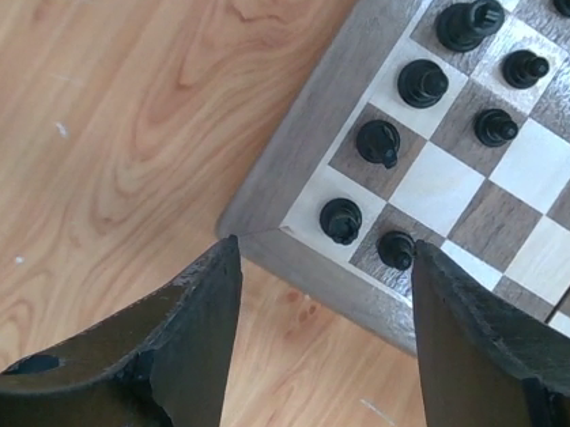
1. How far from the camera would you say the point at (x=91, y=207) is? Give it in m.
0.276m
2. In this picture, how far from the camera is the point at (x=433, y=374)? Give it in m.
0.118m
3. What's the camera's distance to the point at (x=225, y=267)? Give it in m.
0.126m
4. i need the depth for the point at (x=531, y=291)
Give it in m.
0.249m
